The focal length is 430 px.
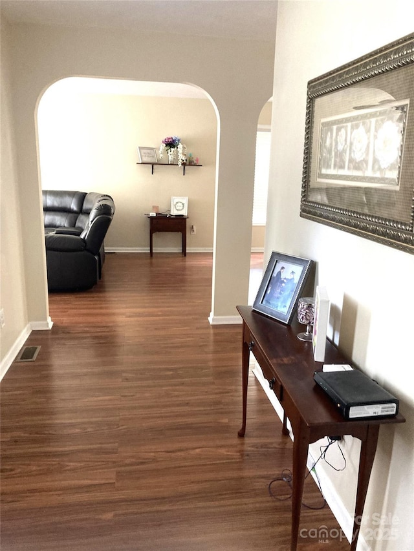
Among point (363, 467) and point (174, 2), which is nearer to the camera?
point (363, 467)

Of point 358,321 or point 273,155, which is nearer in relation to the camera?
point 358,321

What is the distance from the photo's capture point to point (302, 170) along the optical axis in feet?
7.30

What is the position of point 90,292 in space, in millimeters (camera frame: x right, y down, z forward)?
(-1354, 204, 5035)

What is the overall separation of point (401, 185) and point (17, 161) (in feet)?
10.1

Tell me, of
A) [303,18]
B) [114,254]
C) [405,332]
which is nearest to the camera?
[405,332]

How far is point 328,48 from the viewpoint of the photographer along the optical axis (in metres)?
1.90

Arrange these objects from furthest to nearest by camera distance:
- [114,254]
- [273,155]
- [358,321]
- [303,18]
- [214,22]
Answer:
[114,254] > [214,22] > [273,155] > [303,18] > [358,321]

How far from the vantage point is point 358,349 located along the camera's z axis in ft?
5.59

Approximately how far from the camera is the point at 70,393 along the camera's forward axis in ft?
9.24

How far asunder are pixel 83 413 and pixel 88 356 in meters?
0.81

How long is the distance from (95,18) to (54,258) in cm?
255

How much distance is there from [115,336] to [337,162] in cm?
258

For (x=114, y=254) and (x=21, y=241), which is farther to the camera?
(x=114, y=254)

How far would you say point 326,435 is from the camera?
1.37 m

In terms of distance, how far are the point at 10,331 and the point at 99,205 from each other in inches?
93.4

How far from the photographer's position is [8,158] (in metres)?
3.26

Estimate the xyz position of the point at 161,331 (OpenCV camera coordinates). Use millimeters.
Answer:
(-411, 507, 3891)

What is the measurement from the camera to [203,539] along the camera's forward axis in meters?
1.74

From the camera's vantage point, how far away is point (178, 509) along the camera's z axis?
1892 mm

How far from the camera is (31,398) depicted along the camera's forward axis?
2.75 metres

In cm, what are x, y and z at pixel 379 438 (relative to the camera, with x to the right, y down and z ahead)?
(62, 59, 156)

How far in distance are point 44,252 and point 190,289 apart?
1949 millimetres
